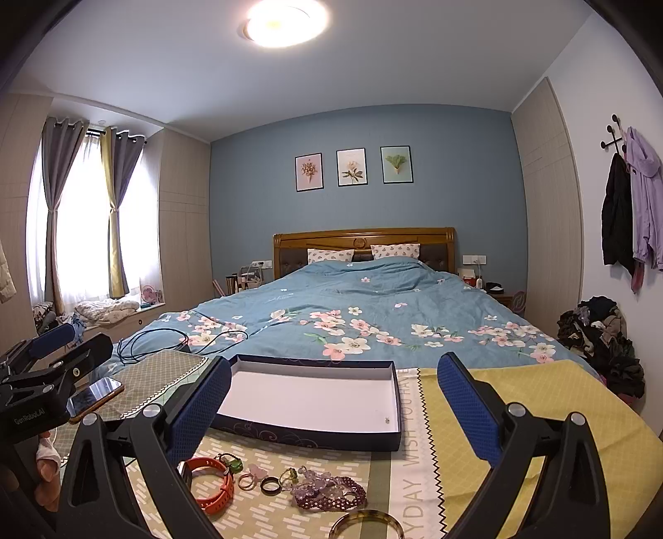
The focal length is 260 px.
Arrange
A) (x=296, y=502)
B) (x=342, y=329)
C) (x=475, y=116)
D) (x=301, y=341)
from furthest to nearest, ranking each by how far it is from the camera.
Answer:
(x=475, y=116)
(x=342, y=329)
(x=301, y=341)
(x=296, y=502)

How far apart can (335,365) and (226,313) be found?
0.959 meters

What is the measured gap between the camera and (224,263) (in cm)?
285.8

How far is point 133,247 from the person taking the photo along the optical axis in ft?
6.672

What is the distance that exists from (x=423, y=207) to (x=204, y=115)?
2426 mm

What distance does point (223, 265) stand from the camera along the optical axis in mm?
2863

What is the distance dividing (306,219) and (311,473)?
249.5 centimetres

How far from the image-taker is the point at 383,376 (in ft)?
1.343

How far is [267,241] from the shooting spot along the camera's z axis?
2.673 meters

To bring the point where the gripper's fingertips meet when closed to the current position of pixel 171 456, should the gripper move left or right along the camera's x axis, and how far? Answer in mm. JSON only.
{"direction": "left", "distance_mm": 50}

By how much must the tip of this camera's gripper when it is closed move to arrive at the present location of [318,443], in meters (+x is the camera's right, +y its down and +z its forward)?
(-0.018, 0.143, 0.124)

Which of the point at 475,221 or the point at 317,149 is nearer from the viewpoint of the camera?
the point at 475,221

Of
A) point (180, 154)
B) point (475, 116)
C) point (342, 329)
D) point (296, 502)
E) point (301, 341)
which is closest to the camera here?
point (296, 502)

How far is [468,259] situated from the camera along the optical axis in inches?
86.79

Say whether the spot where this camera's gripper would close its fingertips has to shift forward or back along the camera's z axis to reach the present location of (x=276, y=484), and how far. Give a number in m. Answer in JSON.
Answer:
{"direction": "forward", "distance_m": 0.069}

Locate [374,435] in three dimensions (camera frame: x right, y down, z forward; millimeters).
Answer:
(45, 160, 240)

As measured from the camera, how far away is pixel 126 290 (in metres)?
1.932

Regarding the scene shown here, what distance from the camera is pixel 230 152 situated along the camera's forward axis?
8.593ft

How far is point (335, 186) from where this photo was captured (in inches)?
94.69

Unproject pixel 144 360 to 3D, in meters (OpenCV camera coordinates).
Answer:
(-0.437, 0.171, 0.454)

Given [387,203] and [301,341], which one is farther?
[387,203]

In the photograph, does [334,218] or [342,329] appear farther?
[334,218]

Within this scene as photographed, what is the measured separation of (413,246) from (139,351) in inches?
81.74

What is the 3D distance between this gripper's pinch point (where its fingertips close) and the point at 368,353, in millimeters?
562

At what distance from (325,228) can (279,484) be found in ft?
7.977

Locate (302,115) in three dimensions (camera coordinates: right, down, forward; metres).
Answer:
(-0.335, -1.896, 2.347)

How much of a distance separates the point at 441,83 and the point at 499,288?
199.0 cm
